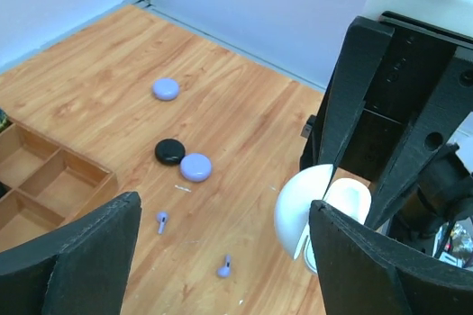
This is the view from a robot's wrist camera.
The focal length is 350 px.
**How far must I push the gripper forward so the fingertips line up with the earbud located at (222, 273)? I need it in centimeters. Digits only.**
9.9

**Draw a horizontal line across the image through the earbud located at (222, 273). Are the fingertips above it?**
Yes.

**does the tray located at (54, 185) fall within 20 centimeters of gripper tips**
No.

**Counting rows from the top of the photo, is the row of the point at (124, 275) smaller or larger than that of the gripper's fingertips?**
Larger.

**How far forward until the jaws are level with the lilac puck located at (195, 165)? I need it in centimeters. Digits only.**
26.3

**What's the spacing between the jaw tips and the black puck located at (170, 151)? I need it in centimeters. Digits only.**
41.9

